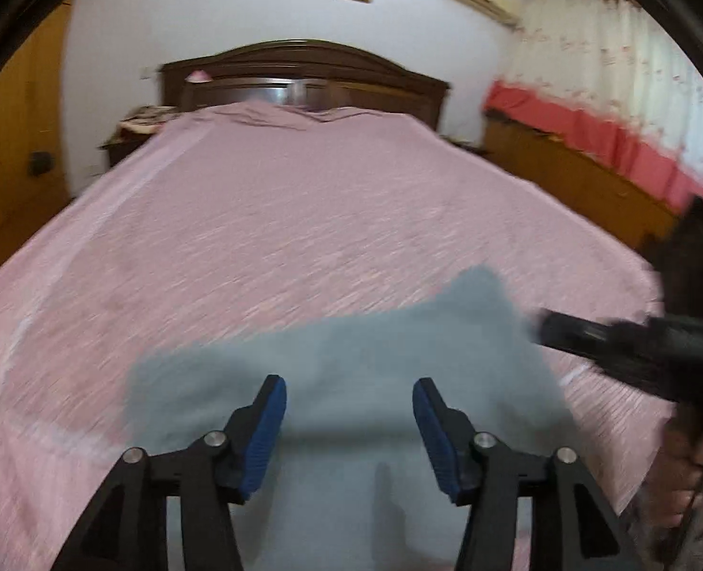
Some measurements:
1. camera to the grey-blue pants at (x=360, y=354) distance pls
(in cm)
about 21.1 cm
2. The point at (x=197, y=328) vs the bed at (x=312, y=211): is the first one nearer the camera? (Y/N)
Y
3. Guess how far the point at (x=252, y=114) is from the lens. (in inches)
about 50.5 in
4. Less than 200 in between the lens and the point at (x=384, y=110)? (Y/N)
Y
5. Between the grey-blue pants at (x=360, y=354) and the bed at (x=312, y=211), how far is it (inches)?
about 10.4 in
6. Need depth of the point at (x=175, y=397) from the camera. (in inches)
about 6.1 in
